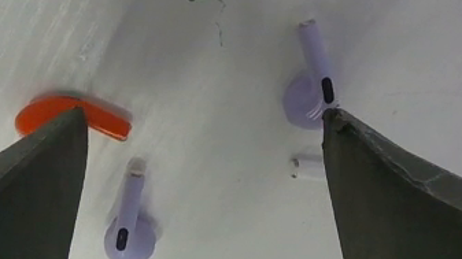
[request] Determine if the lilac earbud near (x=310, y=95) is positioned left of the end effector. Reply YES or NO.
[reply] NO
